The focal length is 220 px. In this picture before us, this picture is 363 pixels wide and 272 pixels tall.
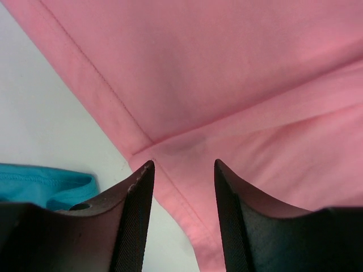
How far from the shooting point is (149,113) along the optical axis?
167 millimetres

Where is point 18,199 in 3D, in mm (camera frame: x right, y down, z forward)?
(-171, 65, 226)

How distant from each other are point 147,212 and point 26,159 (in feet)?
0.50

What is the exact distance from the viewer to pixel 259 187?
17.6 cm

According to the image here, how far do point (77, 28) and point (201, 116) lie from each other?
10.4cm

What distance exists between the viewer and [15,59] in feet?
0.54

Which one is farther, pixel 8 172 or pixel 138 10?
pixel 8 172

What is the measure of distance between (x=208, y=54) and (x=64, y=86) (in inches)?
4.37

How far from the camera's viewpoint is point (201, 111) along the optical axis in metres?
0.16

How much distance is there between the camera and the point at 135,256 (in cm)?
9.7

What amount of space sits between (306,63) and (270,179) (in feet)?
0.28

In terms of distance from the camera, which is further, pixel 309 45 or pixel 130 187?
pixel 309 45

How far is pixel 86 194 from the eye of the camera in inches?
7.61

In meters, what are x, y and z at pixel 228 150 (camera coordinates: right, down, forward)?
(0.033, 0.010, 0.169)

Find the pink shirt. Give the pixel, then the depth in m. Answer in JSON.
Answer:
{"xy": [227, 85], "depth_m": 0.149}

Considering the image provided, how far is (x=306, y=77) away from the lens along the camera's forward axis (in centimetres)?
13.9

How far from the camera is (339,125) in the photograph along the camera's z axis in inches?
5.78

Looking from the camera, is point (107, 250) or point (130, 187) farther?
point (130, 187)
